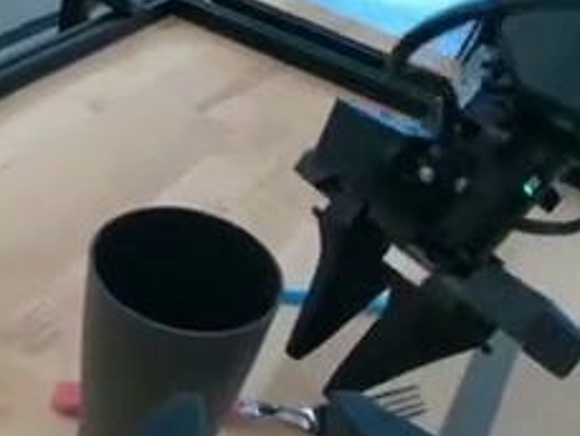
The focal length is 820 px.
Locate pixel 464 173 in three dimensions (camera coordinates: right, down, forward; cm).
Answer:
(7.7, -1.9, 38.4)

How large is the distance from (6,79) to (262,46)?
0.915ft

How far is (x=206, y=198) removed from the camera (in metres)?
0.591

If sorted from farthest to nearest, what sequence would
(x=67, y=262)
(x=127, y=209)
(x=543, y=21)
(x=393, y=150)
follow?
(x=127, y=209)
(x=67, y=262)
(x=393, y=150)
(x=543, y=21)

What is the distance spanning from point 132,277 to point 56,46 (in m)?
0.410

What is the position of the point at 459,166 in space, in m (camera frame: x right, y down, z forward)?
(0.074, -0.022, 0.381)

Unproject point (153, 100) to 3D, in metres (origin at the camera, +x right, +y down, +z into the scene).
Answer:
(-0.117, -0.098, 0.689)

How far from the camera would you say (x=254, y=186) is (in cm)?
62.1

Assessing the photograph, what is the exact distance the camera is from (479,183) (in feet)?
1.265

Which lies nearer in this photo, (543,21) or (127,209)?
(543,21)

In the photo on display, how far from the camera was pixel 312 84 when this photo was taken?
79.1cm

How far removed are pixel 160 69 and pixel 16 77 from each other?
5.54 inches

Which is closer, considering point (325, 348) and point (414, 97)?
point (325, 348)

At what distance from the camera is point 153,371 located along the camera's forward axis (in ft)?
0.976

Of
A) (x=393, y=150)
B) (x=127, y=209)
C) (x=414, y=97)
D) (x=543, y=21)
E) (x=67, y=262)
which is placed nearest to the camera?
(x=543, y=21)

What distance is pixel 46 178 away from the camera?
0.558m

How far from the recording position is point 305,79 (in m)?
0.793

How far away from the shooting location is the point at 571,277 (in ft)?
2.086

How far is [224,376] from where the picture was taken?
31.2 cm

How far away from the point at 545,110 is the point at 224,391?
16.8 cm

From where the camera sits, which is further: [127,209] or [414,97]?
[414,97]

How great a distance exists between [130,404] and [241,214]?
0.288 m

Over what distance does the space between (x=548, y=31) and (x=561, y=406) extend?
10.53 inches
